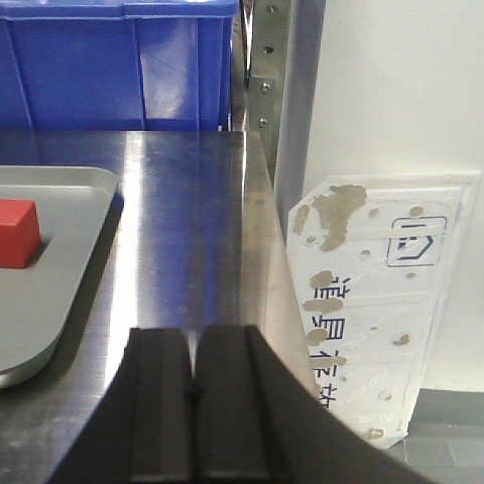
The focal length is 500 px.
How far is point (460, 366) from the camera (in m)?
1.048
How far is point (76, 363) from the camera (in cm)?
26.9
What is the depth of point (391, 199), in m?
0.832
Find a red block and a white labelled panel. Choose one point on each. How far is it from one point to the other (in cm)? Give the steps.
Red block: at (1, 232), depth ~ 31.6 cm
White labelled panel: at (379, 301), depth ~ 92.0 cm
Gap in the image plane ~ 48.5 cm
Depth gap = 92.0 - 31.6 = 60.4 cm
Distance = sqrt(gap in the image plane**2 + depth gap**2) = sqrt(48.5**2 + 60.4**2) = 77.5 cm
